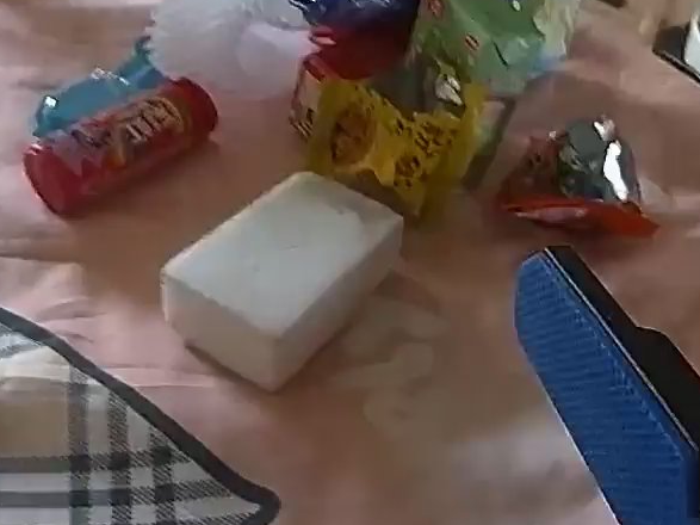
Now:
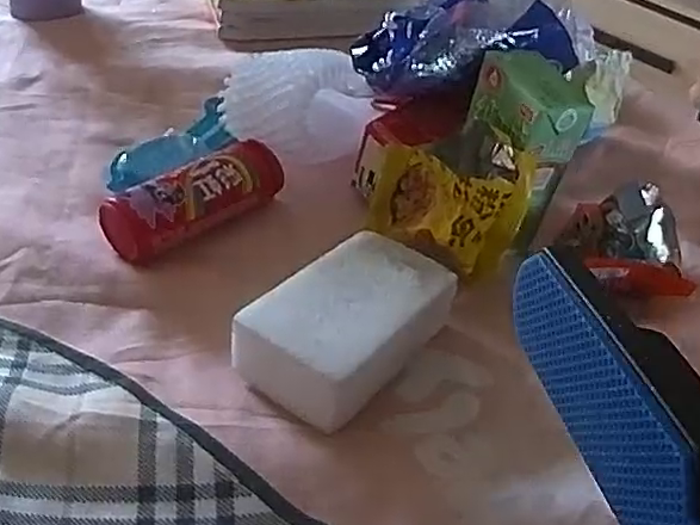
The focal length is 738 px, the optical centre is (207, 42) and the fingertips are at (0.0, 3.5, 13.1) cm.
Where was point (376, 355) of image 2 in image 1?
[318, 306]
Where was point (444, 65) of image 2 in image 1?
out of view
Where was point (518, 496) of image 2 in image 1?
[477, 454]
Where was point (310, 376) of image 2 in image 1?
[248, 331]
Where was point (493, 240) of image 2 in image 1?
[440, 178]
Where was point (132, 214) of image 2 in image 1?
[58, 161]
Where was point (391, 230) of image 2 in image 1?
[332, 170]
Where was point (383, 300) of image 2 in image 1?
[324, 245]
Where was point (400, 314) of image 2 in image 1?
[342, 261]
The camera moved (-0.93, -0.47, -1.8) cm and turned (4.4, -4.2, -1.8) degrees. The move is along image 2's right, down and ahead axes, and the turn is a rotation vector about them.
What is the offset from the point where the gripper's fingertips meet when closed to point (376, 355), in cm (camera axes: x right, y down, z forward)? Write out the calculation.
Match in image 1: (318, 306)
Lens distortion: too large to triangulate
Depth by eye ≈ 22.4 cm
Right of the camera ≈ 5.6 cm
Down from the camera ≈ 10.3 cm
Offset = (right, down, depth) - fingertips = (5.6, 10.3, 22.4) - (0.0, 3.5, 13.1) = (5.6, 6.8, 9.3) cm
Between the fingers? no
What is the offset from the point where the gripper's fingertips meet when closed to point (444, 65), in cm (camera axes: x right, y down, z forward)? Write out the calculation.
Match in image 1: out of view, so can't triangulate
Depth by eye ≈ 31.5 cm
Right of the camera ≈ 10.5 cm
Down from the camera ≈ 1.0 cm
Offset = (right, down, depth) - fingertips = (10.5, 1.0, 31.5) - (0.0, 3.5, 13.1) = (10.5, -2.5, 18.4) cm
Between the fingers? no
